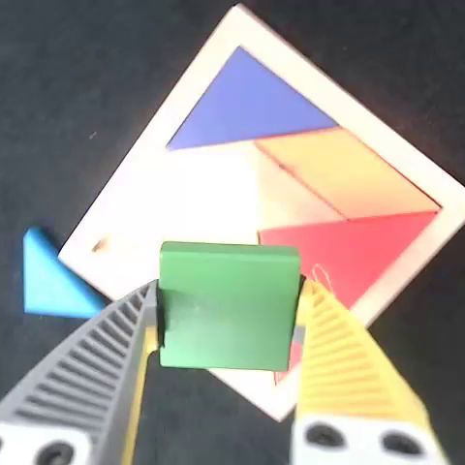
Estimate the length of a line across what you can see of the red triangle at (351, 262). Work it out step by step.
Real span ≈ 3.3 cm
Opposite edges: (347, 220), (356, 300)
Apparent span = sqrt((356 - 347)^2 + (300 - 220)^2) = 81 px
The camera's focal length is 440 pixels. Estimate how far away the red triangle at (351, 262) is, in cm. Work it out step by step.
Depth = focal length * real span / apparent span = 440 * 3.3 / 81 = 17.9 cm
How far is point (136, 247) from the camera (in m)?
0.187
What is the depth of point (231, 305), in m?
0.119
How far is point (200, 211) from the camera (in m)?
0.183
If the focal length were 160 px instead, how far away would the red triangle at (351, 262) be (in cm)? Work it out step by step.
Depth = focal length * real span / apparent span = 160 * 3.3 / 81 = 6.5 cm
